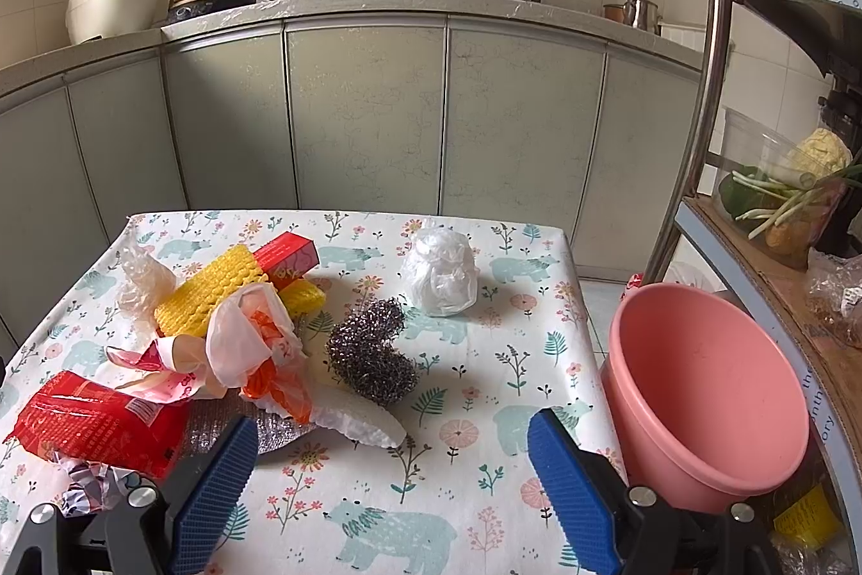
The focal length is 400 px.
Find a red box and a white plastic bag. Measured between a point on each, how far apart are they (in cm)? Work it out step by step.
Red box: pixel (286, 258), depth ≈ 28.6 cm
White plastic bag: pixel (439, 269), depth ≈ 28.6 cm
Offset across the image ≈ 11.4 cm
Depth offset = 28.6 - 28.6 = 0.0 cm
Straight-line distance = √(offset across the image² + depth offset²) = √(11.4² + 0.0²) = 11.4 cm
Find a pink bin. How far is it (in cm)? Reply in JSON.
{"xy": [706, 399], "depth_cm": 32.8}
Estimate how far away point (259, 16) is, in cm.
72.0
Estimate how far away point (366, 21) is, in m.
0.735
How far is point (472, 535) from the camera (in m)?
0.172
